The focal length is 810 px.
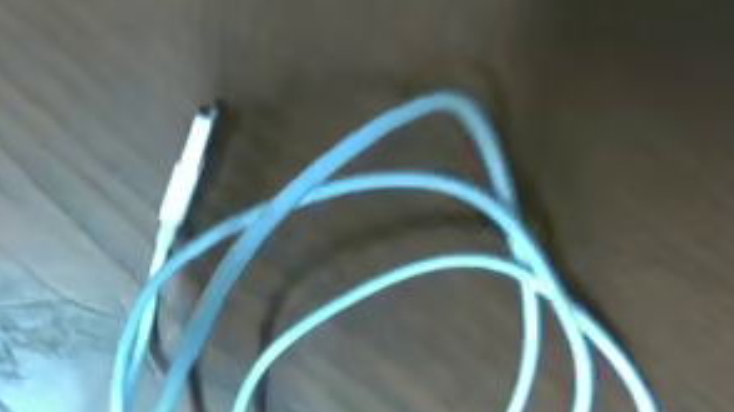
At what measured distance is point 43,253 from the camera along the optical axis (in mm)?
188

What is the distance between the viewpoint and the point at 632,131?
20.4 cm

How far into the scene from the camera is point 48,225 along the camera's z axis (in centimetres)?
18.8

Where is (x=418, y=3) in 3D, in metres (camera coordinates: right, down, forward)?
(0.010, -0.046, 0.197)

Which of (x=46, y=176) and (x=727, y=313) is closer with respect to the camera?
(x=46, y=176)

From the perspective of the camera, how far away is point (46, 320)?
188mm

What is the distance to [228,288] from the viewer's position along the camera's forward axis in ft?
0.64

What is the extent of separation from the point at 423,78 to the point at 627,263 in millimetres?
65

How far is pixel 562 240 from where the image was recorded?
0.20 m

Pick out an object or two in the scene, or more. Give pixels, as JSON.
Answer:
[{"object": "white cable", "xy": [398, 360]}]

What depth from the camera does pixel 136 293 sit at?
19.1 centimetres

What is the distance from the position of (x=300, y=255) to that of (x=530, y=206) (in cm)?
5.5

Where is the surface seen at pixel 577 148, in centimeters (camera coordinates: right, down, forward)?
(4.7, -1.3, 20.3)

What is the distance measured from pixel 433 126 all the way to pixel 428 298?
41 mm

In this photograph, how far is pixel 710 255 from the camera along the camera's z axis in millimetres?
207
